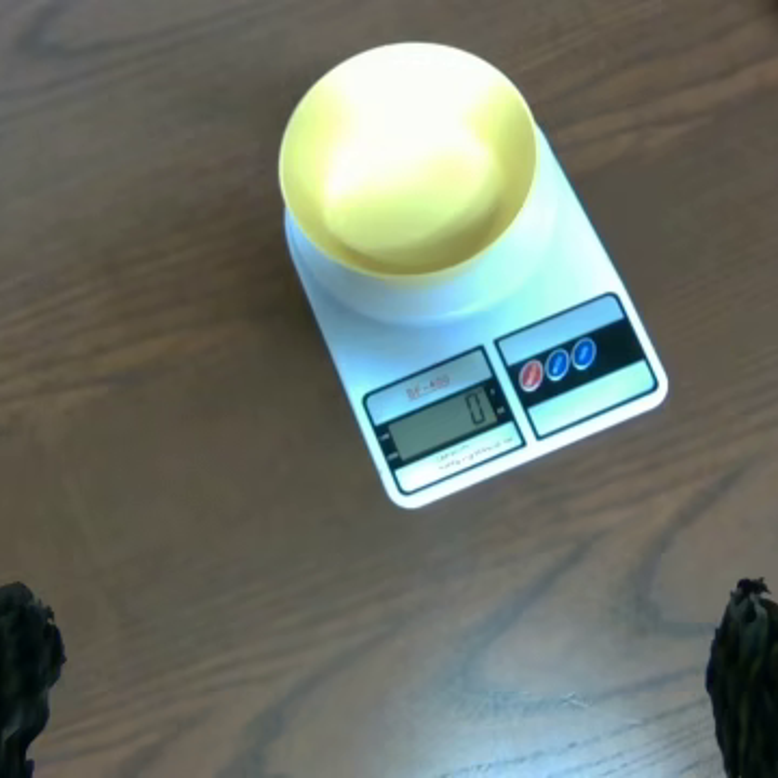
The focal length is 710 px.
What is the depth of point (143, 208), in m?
0.422
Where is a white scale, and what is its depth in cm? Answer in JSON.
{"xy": [483, 387], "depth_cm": 35.6}
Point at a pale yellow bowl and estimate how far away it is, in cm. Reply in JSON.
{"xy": [411, 137], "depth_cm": 36.4}
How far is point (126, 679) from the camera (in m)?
0.357
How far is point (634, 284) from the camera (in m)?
0.381
